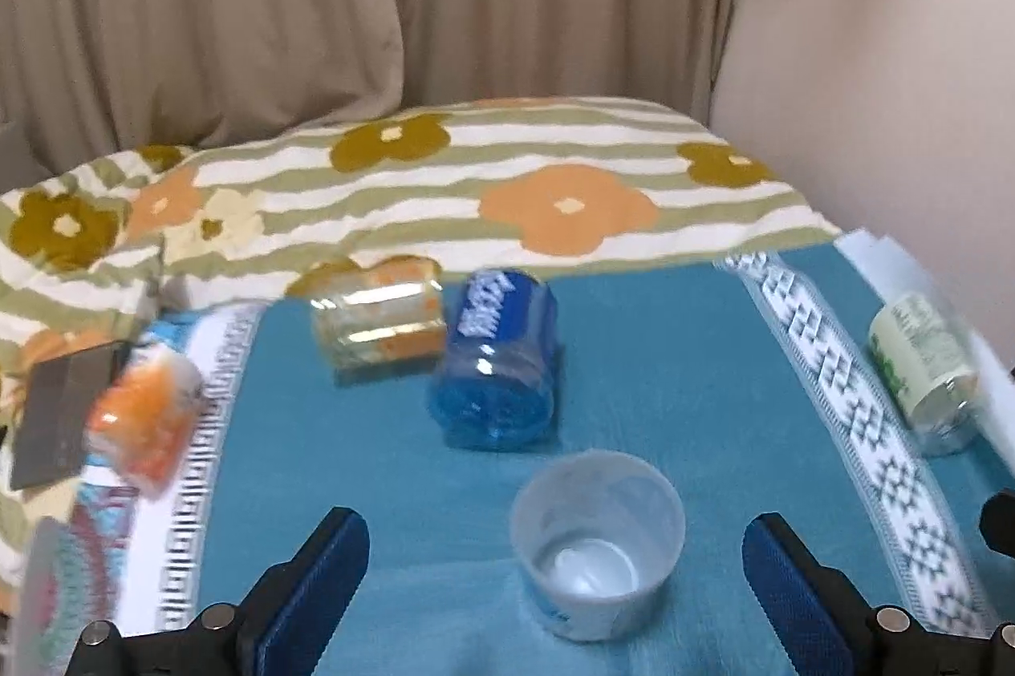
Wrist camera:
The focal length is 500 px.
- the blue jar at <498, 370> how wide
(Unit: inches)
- Around 2.4 in
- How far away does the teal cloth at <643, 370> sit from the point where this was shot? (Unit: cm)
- Around 31.8 cm
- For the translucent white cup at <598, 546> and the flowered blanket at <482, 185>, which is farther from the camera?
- The flowered blanket
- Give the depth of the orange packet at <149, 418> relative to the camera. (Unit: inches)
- Around 8.7 in
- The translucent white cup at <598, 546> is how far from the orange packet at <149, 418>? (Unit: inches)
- Around 10.7 in
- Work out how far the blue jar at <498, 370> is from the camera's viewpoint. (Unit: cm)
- Around 23.6 cm
